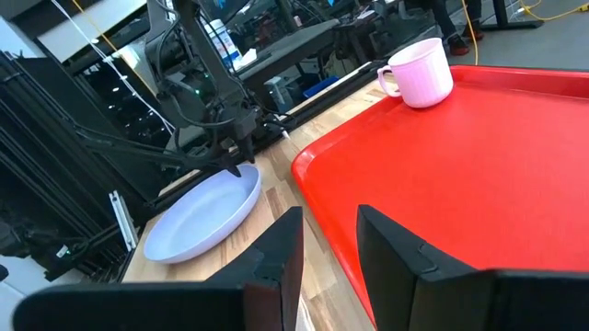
**Question:** Suppose a robot must pull the pink cup, not push it, so it lines up with the image centre. Which side of the pink cup should the gripper hold, left or right?
**Answer:** Left.

**Question:** If the robot shifts sideways to the camera's left, does it go away from or toward the red plastic tray seen at [469, 165]?
**Answer:** Away from.

